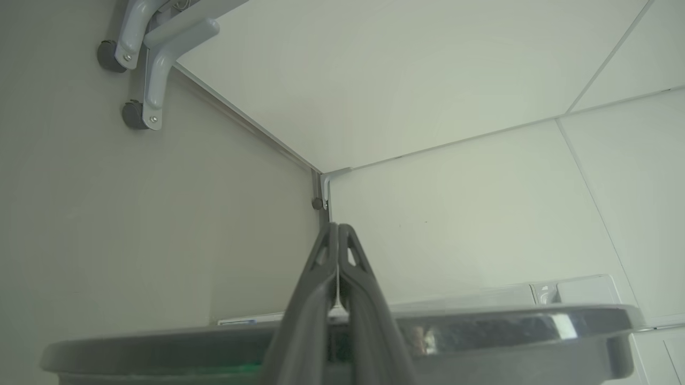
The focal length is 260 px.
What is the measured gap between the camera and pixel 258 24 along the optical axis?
1.734 ft

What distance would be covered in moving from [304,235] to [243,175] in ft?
1.265

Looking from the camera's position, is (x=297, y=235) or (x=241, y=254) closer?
(x=241, y=254)

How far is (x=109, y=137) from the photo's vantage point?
496 millimetres

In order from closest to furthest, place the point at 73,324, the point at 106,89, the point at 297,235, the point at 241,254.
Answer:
the point at 73,324 → the point at 106,89 → the point at 241,254 → the point at 297,235

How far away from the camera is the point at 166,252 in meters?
0.545

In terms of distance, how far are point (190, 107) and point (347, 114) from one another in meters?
0.441

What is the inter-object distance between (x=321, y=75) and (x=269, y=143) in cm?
44.2

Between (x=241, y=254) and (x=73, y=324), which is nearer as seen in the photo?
(x=73, y=324)

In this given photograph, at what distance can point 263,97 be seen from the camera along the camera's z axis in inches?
28.04

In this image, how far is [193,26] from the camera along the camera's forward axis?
49.5cm

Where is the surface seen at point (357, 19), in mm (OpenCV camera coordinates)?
(33, -351, 538)

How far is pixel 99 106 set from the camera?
0.492 metres

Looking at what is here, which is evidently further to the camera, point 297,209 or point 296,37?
point 297,209

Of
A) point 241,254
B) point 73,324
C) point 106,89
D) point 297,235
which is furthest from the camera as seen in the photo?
point 297,235

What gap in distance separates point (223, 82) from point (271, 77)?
0.390 ft

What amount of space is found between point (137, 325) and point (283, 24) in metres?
0.637

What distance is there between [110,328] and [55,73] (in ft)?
1.482

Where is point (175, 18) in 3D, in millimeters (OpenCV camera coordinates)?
(-320, -328, 488)

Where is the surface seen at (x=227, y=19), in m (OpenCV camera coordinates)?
(-0.230, -0.339, 0.515)

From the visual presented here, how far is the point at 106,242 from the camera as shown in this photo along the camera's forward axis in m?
0.447

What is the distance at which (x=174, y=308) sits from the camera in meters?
0.526

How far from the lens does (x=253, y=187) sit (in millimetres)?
875
